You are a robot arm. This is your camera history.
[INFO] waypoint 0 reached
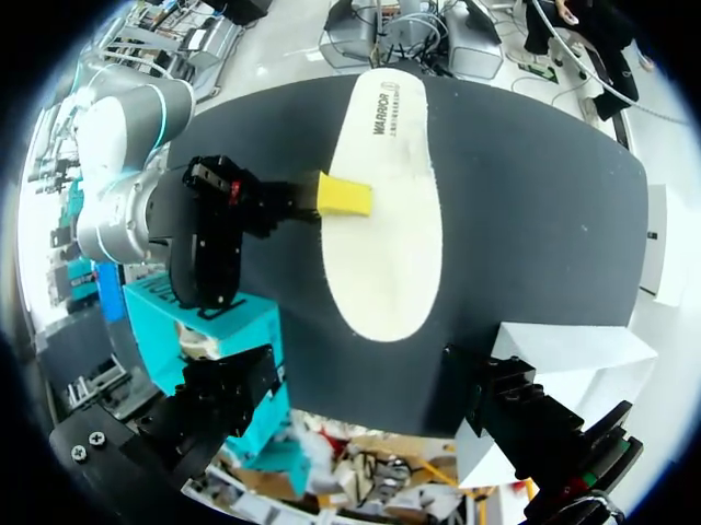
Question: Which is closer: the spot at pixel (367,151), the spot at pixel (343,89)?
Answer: the spot at pixel (367,151)

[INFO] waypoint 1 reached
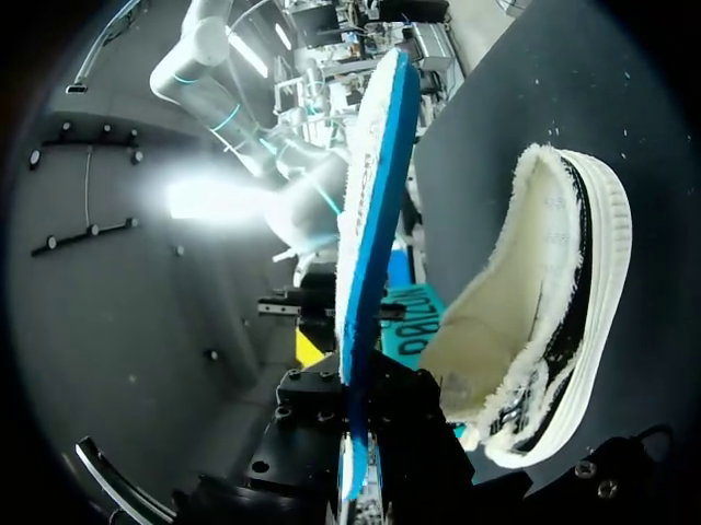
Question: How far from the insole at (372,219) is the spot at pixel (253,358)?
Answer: 3926mm

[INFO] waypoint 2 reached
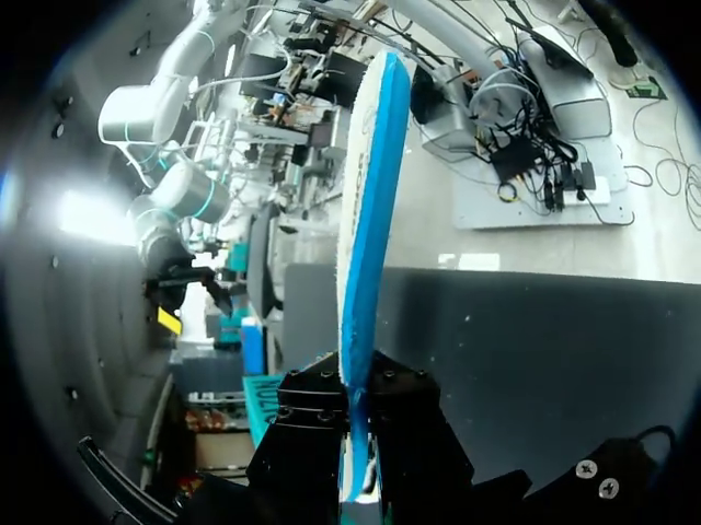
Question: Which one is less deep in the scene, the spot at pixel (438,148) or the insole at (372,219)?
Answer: the insole at (372,219)

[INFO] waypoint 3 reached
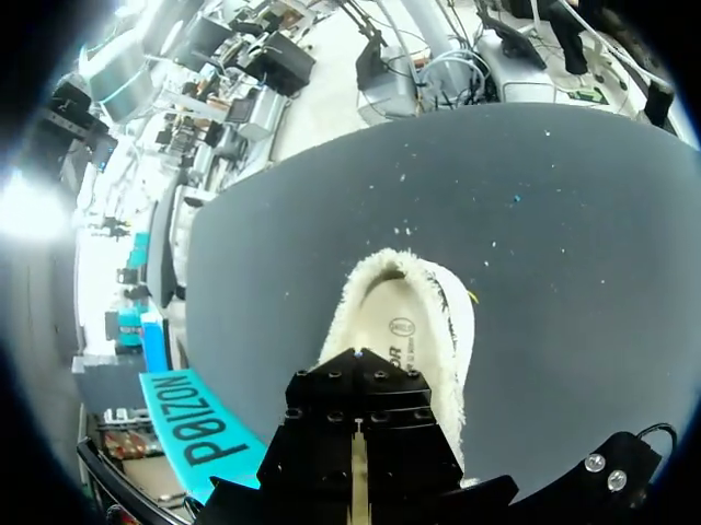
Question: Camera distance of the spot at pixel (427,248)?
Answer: 156mm

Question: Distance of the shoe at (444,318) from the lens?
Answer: 97mm

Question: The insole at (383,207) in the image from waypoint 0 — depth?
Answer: 156mm

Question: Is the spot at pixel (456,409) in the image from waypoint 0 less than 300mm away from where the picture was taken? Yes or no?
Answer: no

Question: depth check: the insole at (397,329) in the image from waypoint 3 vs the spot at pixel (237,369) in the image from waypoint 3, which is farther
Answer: the spot at pixel (237,369) in the image from waypoint 3

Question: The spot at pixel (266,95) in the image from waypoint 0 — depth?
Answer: 322mm

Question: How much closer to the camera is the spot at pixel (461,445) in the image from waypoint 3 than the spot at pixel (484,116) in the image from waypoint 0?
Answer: 129mm

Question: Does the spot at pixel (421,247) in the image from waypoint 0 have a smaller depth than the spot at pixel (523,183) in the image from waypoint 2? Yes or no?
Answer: yes

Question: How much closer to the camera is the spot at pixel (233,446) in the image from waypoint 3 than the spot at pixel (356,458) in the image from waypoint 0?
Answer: 992mm

